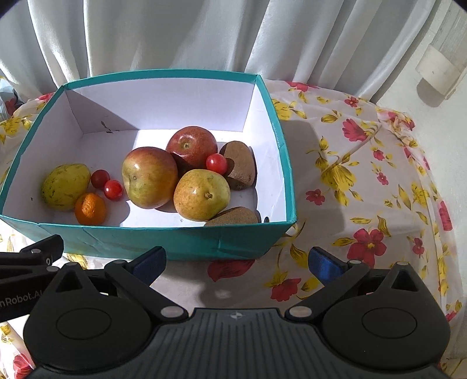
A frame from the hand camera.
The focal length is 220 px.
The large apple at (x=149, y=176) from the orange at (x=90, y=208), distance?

8.5 cm

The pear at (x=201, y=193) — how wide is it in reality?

5.7 cm

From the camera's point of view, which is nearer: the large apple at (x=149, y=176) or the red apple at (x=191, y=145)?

the large apple

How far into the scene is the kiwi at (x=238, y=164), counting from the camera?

26.6 cm

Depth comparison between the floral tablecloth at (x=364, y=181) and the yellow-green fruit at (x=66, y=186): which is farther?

the floral tablecloth

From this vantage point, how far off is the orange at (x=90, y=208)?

20.7 cm

